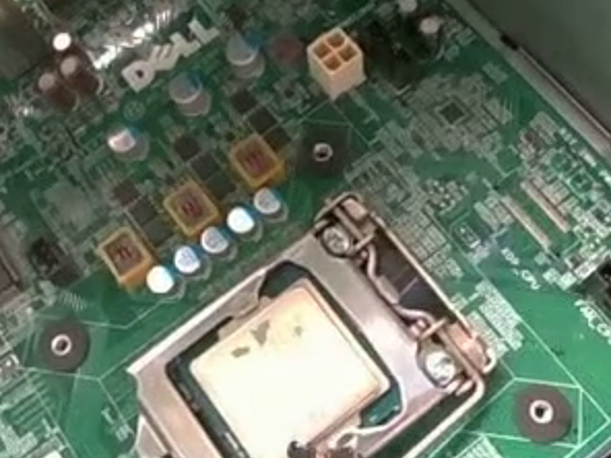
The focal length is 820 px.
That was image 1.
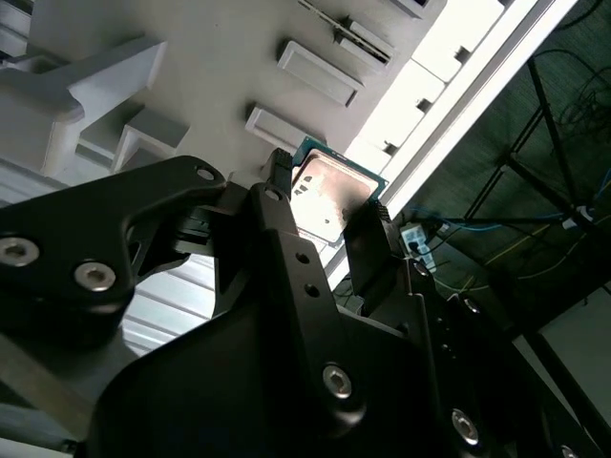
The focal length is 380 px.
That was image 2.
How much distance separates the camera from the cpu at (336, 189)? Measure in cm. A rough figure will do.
15

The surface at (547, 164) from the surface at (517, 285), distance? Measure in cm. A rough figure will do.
53

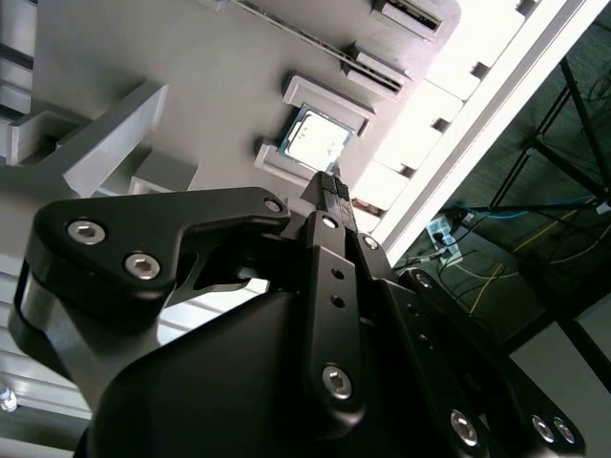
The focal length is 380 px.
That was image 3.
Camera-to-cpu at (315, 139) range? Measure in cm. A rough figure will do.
24

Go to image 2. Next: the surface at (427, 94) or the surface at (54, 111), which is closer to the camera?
surface at (54, 111)

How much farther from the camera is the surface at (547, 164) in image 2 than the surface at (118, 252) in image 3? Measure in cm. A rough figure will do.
115

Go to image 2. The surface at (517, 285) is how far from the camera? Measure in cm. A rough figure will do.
150

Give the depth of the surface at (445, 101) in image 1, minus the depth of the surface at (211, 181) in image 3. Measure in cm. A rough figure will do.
-8

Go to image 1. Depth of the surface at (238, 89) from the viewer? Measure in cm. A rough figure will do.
20

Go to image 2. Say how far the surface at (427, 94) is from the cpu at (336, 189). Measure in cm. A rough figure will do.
17

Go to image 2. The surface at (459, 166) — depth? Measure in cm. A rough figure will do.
123

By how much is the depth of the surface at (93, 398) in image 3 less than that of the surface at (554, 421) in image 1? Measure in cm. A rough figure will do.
11

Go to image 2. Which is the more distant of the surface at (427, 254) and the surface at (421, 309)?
surface at (427, 254)

